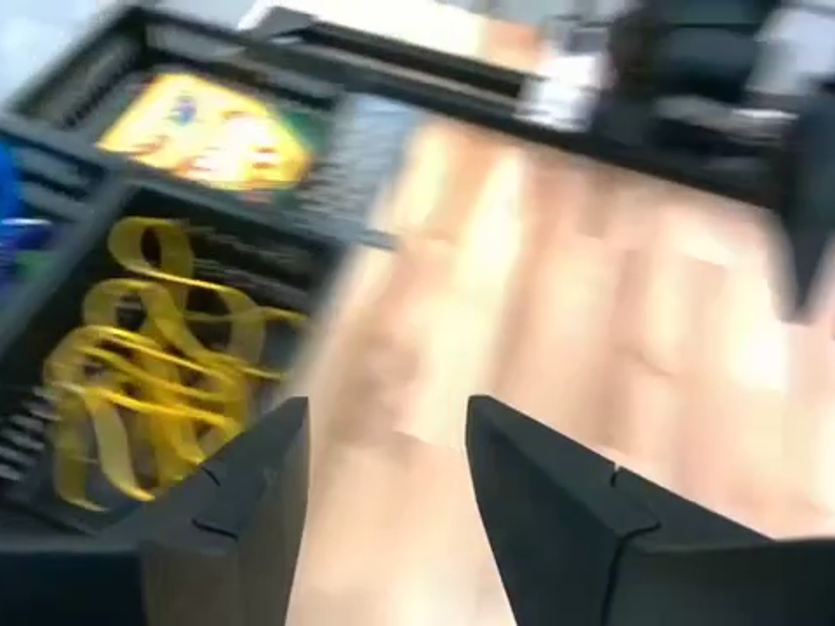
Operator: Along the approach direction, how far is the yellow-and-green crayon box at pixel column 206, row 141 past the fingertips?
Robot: 211 mm
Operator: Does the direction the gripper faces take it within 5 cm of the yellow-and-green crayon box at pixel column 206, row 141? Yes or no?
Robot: No
